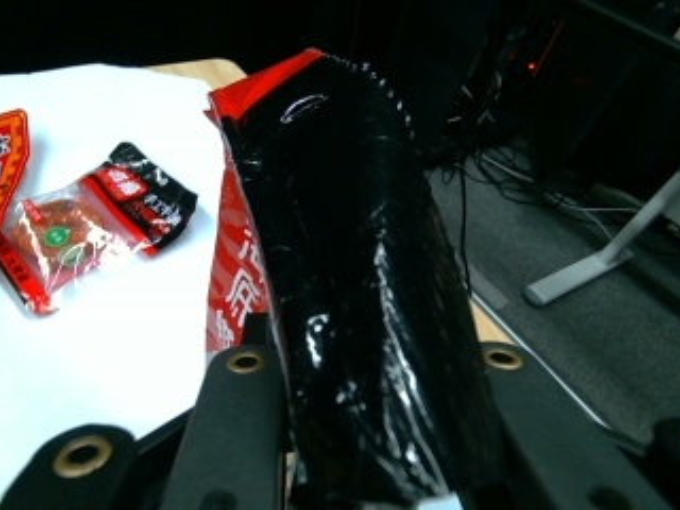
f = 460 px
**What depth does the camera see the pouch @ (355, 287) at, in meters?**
approximately 0.06m

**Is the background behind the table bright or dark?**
The background is mostly dark, especially near the top of the photo.

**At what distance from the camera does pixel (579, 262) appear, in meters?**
approximately 1.54m

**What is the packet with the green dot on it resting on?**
A white surface

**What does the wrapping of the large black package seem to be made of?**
It seems to be made of shiny, crinkly plastic.

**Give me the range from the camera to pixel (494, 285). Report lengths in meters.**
approximately 1.43m

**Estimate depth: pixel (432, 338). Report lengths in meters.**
approximately 0.06m

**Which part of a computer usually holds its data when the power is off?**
The storage drive

